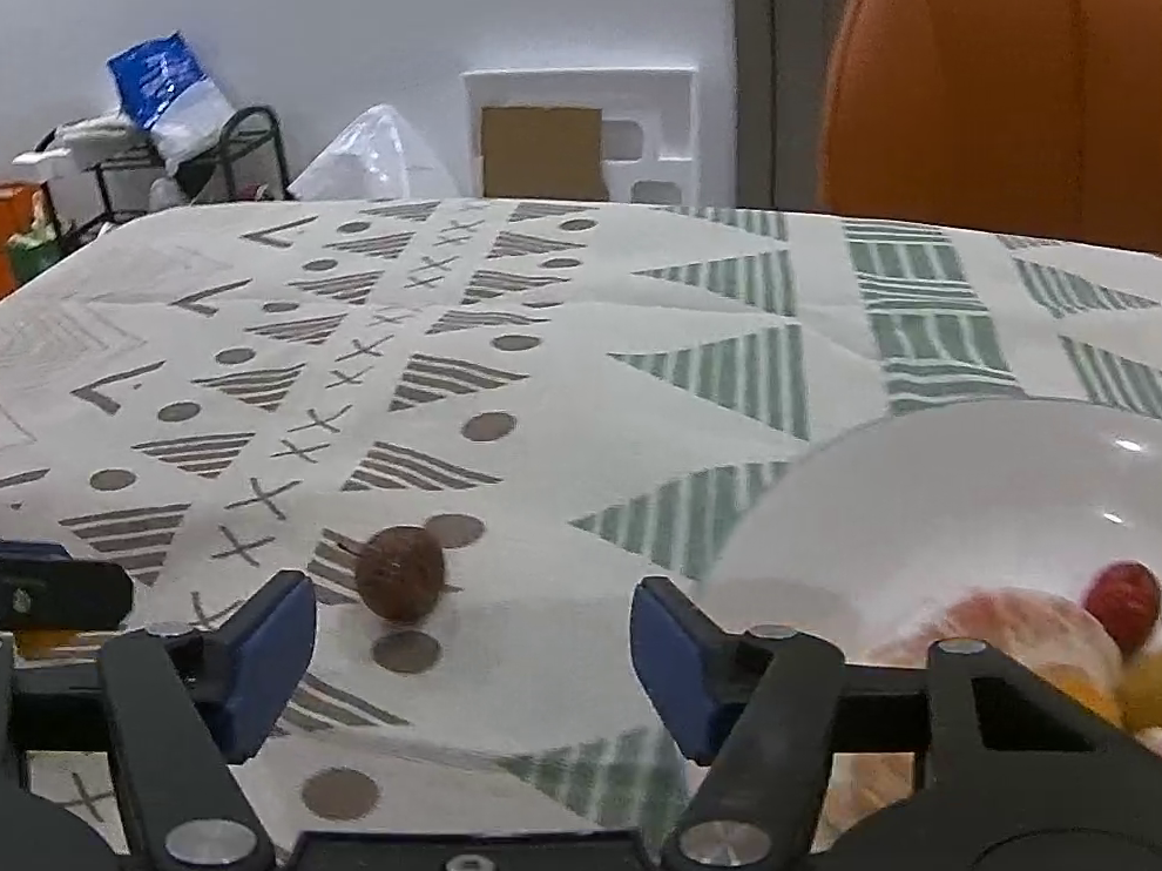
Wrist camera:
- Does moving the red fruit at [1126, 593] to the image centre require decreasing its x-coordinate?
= yes
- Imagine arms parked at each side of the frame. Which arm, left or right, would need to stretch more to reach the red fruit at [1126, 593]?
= left
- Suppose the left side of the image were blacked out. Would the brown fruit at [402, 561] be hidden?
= yes
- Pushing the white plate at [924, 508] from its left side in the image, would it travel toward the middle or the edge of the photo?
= the edge
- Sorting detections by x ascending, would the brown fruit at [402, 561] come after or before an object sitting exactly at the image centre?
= before
